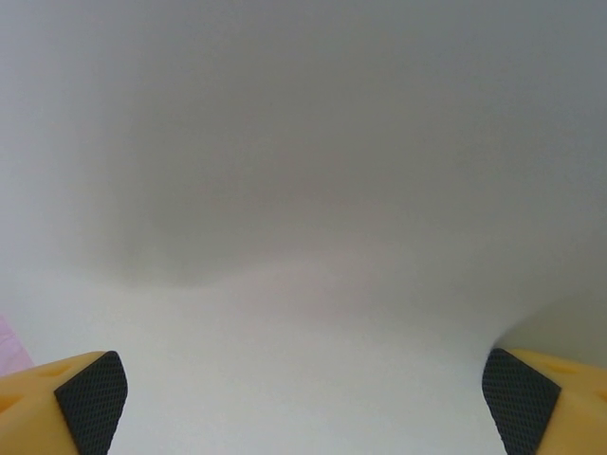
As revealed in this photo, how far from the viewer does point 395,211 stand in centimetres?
8.4

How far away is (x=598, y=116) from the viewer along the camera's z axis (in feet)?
0.219

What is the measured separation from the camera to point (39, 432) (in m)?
0.065

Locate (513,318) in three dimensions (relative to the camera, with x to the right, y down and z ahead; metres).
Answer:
(0.050, 0.021, 0.086)

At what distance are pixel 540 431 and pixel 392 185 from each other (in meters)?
0.057

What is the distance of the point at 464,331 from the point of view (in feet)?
0.297

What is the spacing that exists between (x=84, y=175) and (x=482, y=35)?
0.102 metres

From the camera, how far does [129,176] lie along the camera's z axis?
10.0 centimetres

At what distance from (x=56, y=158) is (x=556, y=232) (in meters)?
0.127

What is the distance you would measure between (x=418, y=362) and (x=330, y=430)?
0.040 meters

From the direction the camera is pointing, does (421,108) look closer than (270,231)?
Yes

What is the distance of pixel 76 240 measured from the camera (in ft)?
0.376

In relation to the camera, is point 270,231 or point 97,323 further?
point 97,323

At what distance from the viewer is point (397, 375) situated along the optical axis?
0.332ft

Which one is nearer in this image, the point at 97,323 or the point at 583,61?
the point at 583,61

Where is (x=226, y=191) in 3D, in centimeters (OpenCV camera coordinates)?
(-1.8, -0.9, 9.3)

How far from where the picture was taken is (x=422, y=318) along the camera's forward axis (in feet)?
0.303
